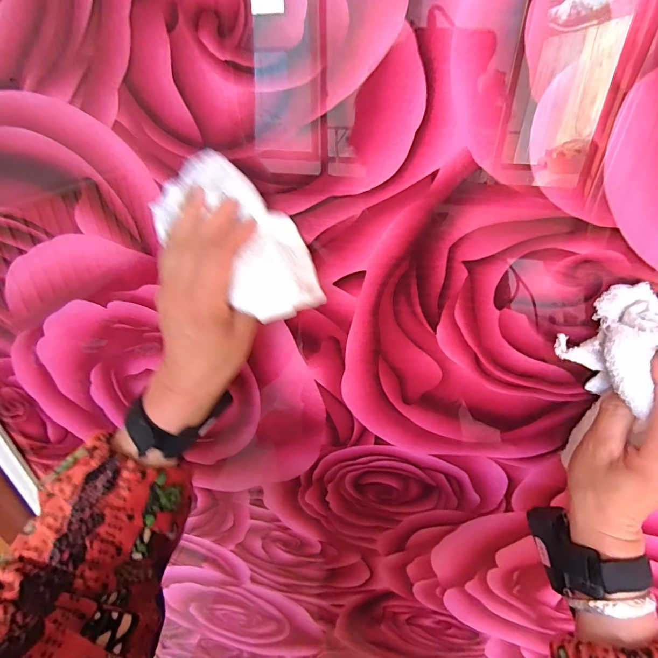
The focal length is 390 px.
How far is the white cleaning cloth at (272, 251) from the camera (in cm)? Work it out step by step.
Edges: (179, 171), (323, 303)
Physical span ≈ 15.3 cm
Span in pixels = sqrt((323 - 179)^2 + (303 - 171)^2) = 195 px
Distance = focal length * physical span / span in pixels = 390 * 15.3 / 195 = 30.6 cm
